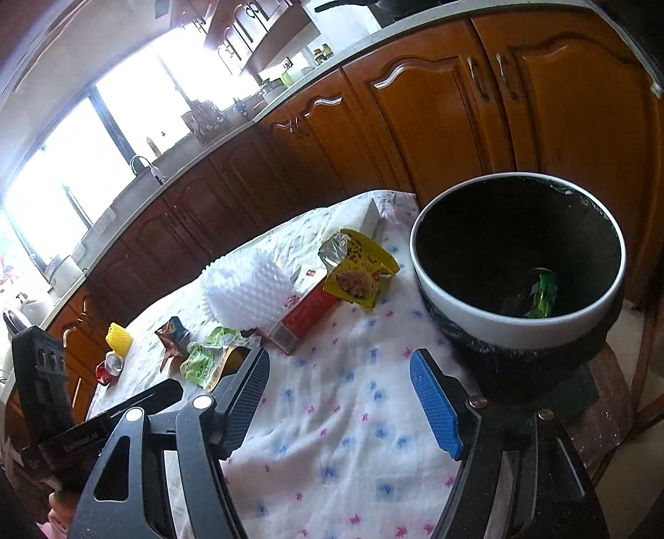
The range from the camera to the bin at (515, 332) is 5 inches.
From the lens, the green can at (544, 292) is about 9 inches away.
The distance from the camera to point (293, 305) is 9 inches.
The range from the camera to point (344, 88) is 25 inches.
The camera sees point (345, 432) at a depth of 6 inches.
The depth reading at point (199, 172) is 47 inches.
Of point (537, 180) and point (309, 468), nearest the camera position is point (309, 468).
